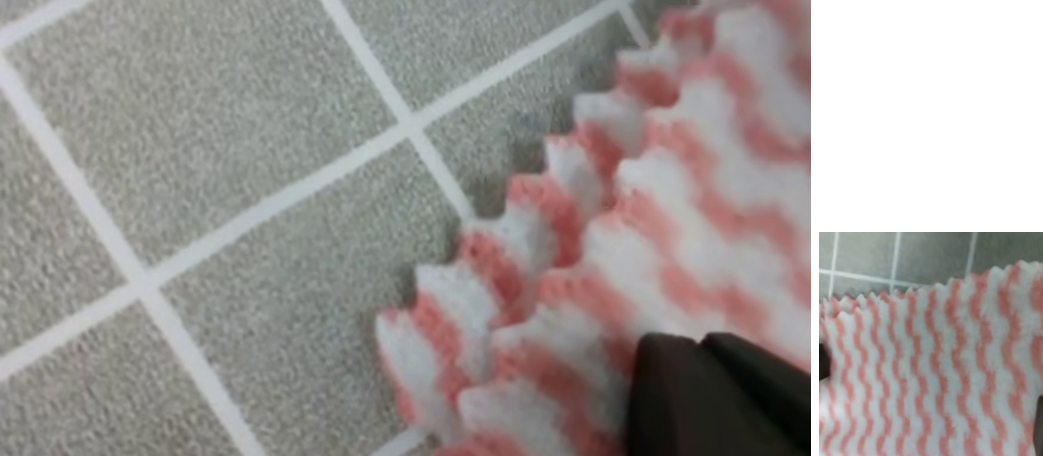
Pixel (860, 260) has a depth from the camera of 216 mm.
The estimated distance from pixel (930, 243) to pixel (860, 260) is 53 mm.
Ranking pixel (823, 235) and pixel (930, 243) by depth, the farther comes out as pixel (823, 235).
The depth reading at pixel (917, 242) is 196 mm.
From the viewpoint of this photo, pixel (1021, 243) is 168 mm away.
